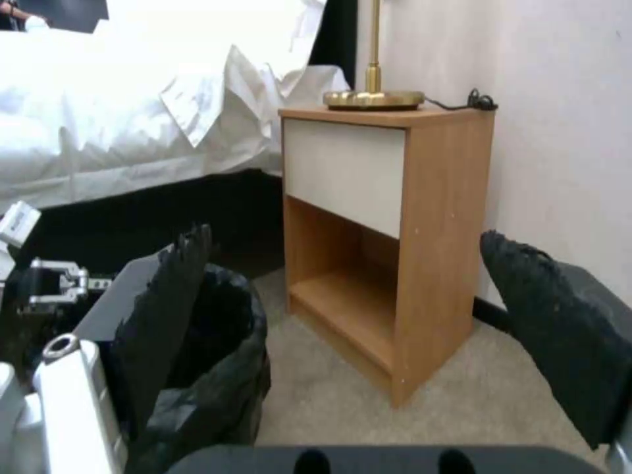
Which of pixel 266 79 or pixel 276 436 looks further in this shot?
pixel 266 79

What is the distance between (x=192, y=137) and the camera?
66.4 centimetres

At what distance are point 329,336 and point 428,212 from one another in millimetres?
348

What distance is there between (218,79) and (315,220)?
0.39 m

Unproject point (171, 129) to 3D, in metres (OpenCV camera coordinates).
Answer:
(-0.305, -0.172, 0.665)

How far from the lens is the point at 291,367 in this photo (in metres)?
0.75

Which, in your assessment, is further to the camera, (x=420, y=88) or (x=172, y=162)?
(x=420, y=88)

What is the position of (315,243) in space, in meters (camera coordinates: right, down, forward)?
(-0.005, 0.010, 0.932)

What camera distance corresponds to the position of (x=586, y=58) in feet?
2.00

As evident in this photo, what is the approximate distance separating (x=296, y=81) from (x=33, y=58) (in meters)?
0.57

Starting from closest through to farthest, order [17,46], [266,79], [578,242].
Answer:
1. [17,46]
2. [578,242]
3. [266,79]

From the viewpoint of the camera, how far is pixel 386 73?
3.200ft

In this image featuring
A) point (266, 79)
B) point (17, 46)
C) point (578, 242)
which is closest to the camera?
point (17, 46)

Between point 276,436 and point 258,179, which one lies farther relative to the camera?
point 258,179

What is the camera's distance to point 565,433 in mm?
594

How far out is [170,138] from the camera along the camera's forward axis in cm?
66.2

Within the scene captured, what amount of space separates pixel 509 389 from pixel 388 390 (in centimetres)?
26.0

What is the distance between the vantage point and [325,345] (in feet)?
2.65

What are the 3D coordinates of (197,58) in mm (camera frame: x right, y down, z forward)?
(-230, -259, 609)

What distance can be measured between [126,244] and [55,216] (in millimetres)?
132

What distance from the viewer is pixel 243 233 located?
917mm

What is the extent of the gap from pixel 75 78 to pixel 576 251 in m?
1.01

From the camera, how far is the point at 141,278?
0.09 m
